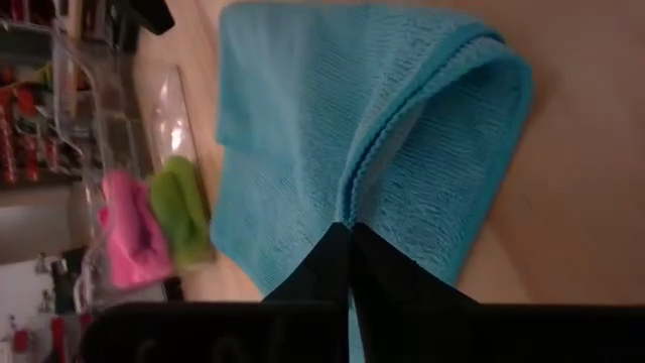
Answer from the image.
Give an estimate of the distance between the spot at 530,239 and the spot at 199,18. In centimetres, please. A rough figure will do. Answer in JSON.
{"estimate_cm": 33}
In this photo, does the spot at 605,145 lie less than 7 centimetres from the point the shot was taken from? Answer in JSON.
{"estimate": false}
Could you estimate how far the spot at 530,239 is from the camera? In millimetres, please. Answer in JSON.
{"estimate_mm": 108}
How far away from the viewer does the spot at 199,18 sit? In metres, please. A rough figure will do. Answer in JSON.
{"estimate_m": 0.31}
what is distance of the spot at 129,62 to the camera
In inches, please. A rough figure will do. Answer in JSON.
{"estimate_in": 21}
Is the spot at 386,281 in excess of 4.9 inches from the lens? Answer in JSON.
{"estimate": false}
